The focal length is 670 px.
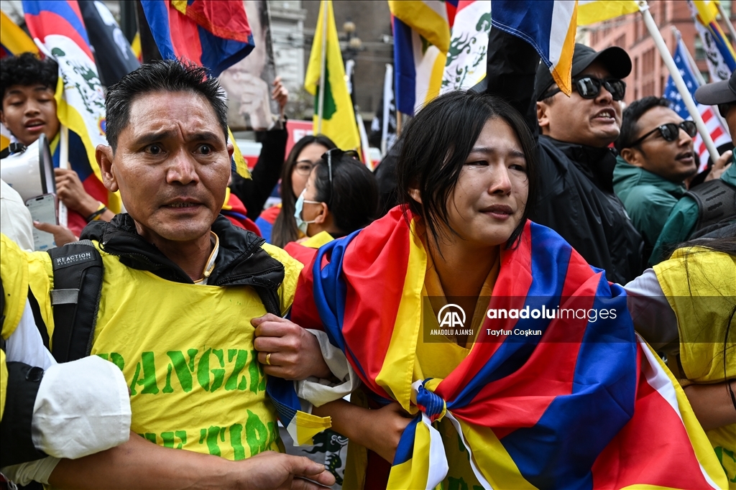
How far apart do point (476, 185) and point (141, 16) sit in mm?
2610

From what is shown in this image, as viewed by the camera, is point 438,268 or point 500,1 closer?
point 438,268

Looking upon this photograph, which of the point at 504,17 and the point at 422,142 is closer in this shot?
the point at 422,142

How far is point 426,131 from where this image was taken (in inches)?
82.0

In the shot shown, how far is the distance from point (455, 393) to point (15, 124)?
3.23 metres

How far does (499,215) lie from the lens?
1.95 meters

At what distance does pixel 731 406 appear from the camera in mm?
1883

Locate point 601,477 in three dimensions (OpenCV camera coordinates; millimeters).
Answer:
(627, 625, 1814)

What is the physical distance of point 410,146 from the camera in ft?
7.04

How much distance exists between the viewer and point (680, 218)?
3.07 m

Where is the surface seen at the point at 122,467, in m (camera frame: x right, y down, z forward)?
(-0.61, 0.55, 1.68)

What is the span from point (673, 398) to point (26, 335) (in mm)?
1640

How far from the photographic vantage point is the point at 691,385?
1.96 meters

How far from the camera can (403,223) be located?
2129 mm

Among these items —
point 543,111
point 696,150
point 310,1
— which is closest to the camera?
point 543,111

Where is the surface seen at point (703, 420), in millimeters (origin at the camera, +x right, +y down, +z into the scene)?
(951, 498, 1913)

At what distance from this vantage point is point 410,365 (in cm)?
187

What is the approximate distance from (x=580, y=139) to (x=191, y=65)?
76.7 inches

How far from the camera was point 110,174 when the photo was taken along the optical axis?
80.0 inches

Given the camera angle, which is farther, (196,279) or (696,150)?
(696,150)

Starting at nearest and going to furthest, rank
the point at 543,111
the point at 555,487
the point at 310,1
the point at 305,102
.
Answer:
the point at 555,487
the point at 543,111
the point at 305,102
the point at 310,1

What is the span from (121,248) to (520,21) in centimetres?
173

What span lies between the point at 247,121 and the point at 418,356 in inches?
107
